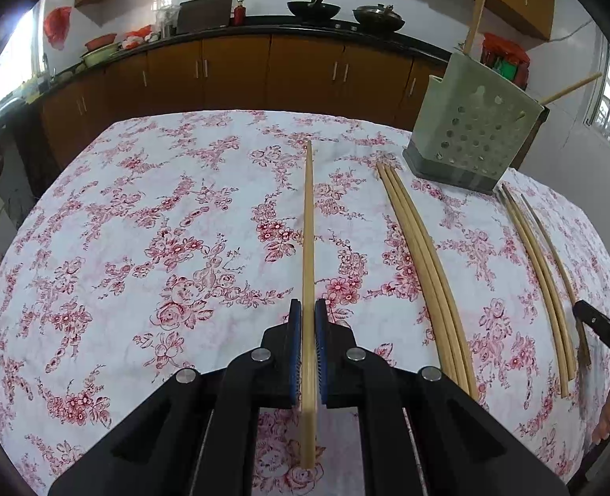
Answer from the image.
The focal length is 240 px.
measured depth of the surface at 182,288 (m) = 0.131
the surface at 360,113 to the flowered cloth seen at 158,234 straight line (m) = 1.379
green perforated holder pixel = 472,128
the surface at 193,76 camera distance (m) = 1.019
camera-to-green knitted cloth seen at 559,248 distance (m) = not found
